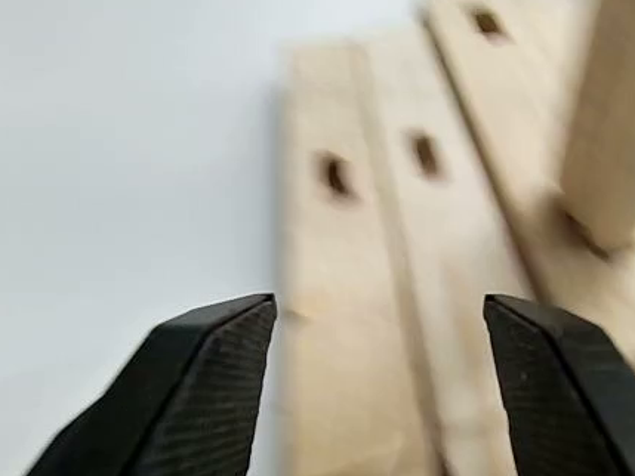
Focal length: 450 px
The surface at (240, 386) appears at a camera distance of 3.2 in.
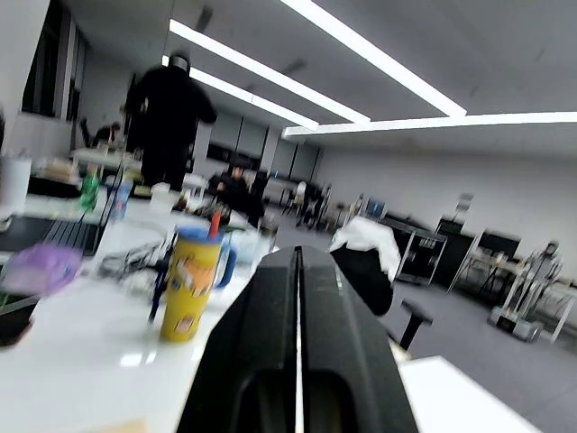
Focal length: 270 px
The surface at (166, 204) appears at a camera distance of 61.0 in.
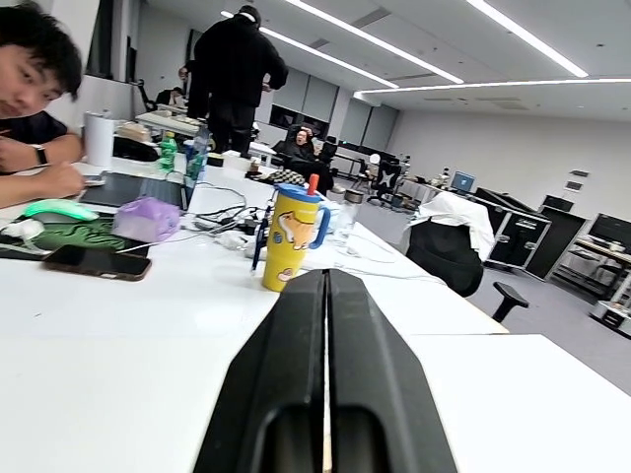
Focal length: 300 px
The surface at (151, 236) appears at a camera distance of 24.5 in.
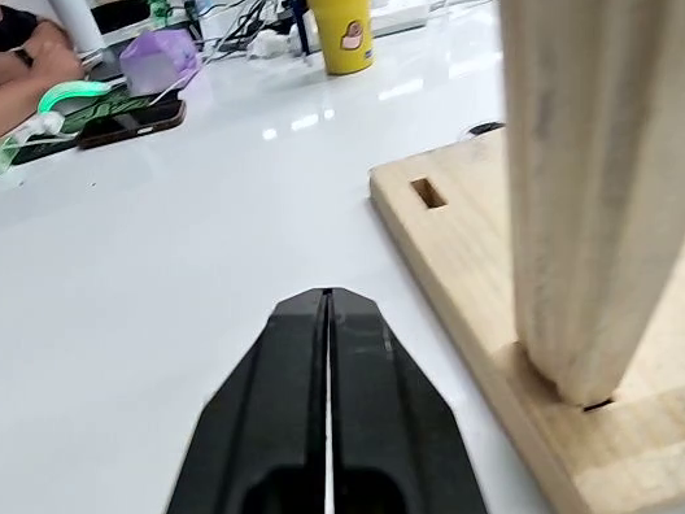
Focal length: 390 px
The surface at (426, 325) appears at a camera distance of 8.1 in.
